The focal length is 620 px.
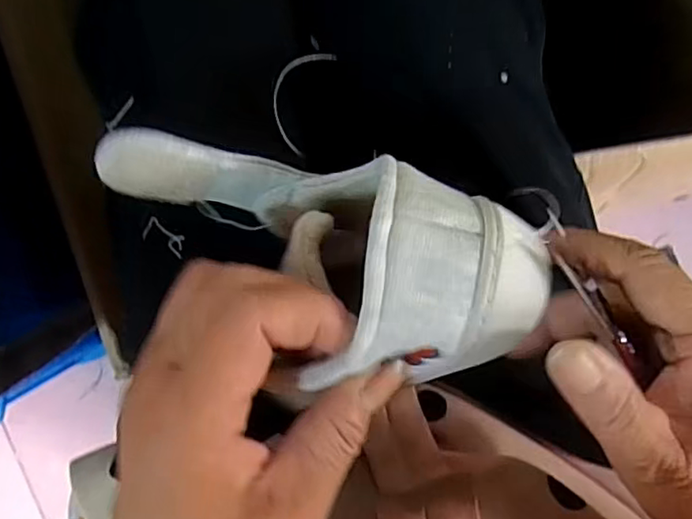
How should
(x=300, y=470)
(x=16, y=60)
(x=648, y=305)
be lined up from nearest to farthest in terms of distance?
(x=300, y=470)
(x=648, y=305)
(x=16, y=60)

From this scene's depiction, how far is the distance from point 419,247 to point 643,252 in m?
0.084

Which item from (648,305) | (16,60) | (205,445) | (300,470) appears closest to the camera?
(205,445)

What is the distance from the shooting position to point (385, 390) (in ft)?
0.648

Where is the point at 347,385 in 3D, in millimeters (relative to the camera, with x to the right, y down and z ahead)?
(0, 38, 190)

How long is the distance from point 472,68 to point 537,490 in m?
0.186

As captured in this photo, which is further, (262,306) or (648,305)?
(648,305)

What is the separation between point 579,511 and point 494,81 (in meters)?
0.192

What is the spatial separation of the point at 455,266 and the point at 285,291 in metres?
0.051

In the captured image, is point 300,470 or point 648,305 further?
point 648,305

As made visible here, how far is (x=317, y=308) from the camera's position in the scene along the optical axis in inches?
7.08

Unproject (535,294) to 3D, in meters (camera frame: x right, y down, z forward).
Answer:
(0.060, 0.011, 0.198)

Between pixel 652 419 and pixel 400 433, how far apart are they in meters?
0.148

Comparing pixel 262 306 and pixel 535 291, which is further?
pixel 535 291

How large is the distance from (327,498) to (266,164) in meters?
0.117

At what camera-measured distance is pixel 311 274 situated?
0.696 feet

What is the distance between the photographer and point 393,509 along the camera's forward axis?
9.63 inches

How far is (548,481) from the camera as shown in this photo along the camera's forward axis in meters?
0.275

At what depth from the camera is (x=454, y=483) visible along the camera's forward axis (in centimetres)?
25.7

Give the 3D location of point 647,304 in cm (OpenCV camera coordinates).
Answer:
(10.0, 1.5, 20.8)

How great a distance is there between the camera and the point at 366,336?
0.182 m

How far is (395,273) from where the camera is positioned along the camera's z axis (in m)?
0.182

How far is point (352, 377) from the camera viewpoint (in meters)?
0.189
